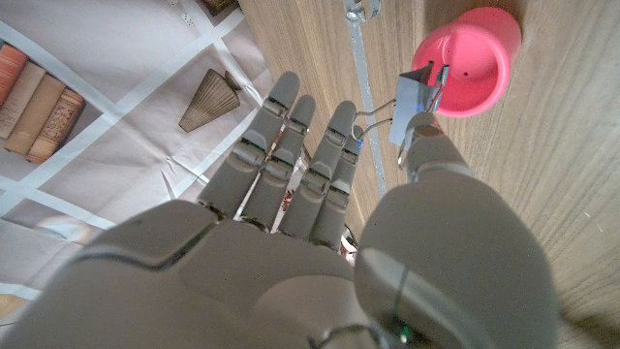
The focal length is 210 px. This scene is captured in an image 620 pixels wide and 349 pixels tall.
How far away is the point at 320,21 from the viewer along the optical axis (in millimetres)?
283

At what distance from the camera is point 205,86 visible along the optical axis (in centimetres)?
41.1

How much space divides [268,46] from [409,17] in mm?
286

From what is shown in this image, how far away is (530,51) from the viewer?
0.523 ft

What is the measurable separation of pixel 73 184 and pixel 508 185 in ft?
1.99

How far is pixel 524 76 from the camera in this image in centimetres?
17.1

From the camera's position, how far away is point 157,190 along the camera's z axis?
1.357 feet

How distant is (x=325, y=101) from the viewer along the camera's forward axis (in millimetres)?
394

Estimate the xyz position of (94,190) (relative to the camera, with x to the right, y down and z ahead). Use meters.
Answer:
(-0.365, 0.013, 0.358)

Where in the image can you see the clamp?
[415, 95]

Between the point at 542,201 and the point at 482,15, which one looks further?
the point at 542,201

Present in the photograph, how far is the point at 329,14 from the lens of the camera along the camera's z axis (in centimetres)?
26.5

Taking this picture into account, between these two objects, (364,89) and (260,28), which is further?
(260,28)

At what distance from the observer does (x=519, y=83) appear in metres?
0.18

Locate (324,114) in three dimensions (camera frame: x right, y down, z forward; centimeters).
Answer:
(2.1, -12.3, 42.7)

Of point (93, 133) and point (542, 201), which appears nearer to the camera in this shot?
point (542, 201)

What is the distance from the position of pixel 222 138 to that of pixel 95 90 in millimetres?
193

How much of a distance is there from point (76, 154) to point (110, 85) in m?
0.11
